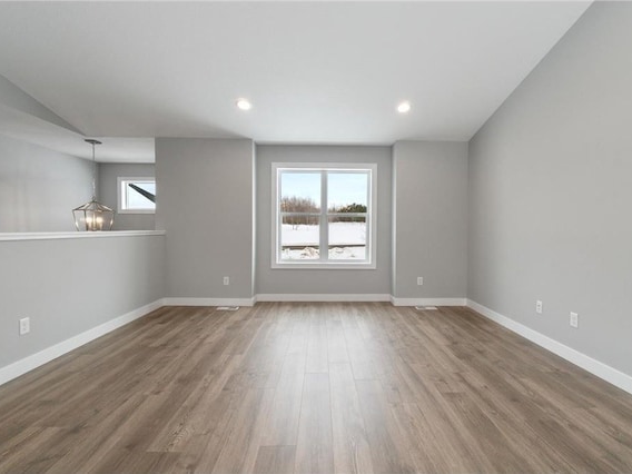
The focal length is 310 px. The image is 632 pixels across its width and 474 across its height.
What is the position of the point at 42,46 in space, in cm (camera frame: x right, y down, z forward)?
(-253, -177, 296)

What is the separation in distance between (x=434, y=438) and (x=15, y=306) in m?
3.06

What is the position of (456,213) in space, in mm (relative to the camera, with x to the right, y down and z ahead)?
(2123, -360, 4528)

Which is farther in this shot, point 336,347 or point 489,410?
point 336,347

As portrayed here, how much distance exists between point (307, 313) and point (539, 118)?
3.44 metres

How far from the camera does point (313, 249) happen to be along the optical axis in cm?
503

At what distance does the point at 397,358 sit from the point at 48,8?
4.13 meters

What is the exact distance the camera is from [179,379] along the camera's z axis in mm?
2296

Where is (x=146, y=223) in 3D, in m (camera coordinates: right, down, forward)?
(-3.43, -0.28, 6.38)

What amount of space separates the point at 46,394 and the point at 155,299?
2342 mm

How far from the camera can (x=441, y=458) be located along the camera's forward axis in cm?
143

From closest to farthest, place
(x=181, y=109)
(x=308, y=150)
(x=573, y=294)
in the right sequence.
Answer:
(x=573, y=294) < (x=181, y=109) < (x=308, y=150)

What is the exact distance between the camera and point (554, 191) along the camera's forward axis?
9.19ft

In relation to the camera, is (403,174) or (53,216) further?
(53,216)

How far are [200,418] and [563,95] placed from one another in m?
3.84

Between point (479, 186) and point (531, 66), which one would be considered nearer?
point (531, 66)

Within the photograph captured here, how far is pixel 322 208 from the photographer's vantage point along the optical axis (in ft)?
16.4

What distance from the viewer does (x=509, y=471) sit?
1.34 metres

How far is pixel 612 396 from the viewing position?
78.0 inches

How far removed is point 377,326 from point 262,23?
326 centimetres

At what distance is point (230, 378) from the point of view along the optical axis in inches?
90.7

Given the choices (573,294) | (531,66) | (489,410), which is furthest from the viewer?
(531,66)

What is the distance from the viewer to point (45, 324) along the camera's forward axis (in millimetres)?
2680
